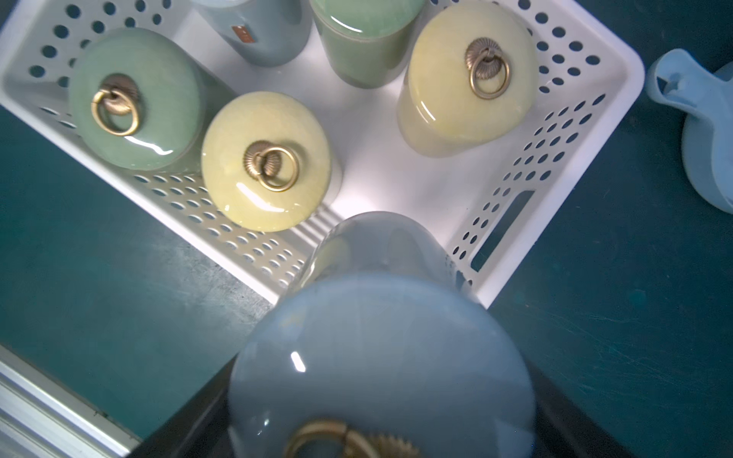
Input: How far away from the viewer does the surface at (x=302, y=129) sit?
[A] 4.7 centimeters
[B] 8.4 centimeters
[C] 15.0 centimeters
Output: C
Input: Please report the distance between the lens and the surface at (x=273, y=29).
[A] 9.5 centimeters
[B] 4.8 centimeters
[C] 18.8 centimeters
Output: C
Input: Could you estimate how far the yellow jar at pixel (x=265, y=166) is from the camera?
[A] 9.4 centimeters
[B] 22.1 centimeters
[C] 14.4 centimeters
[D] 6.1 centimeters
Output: C
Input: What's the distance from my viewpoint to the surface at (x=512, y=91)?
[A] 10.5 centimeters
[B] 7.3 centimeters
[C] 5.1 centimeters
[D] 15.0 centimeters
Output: D
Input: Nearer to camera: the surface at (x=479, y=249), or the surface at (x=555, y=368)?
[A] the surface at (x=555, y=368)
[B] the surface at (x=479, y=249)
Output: B
